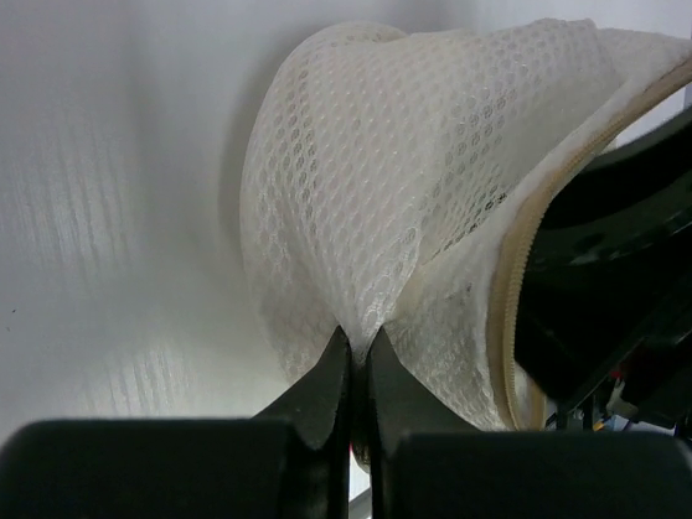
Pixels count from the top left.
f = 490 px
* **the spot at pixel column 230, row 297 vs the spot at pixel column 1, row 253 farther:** The spot at pixel column 230, row 297
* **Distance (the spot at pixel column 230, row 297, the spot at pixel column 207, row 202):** 3.4 centimetres
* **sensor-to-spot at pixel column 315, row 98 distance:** 15.6 centimetres
